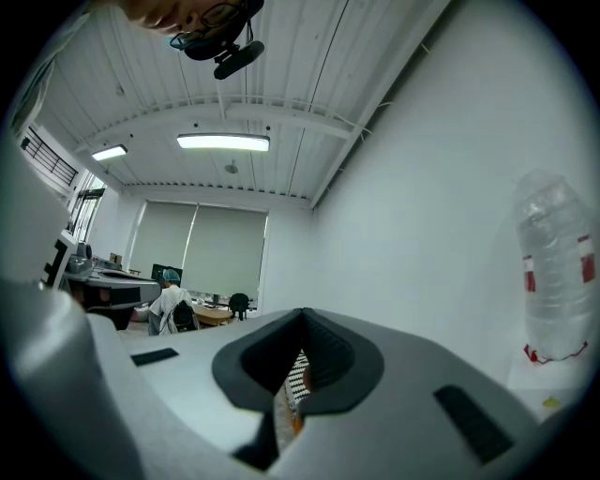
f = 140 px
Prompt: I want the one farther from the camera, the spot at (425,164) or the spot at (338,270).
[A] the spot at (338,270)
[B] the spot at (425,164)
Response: A

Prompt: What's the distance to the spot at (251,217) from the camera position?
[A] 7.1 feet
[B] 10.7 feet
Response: B

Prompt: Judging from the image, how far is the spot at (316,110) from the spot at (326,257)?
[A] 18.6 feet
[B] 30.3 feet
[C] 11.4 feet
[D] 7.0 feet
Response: D

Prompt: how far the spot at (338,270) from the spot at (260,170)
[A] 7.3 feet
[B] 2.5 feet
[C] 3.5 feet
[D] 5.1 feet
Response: A

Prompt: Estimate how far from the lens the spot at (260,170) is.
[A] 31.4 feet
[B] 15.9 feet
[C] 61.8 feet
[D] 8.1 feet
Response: D

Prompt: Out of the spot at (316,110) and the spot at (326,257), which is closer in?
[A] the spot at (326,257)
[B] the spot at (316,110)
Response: B

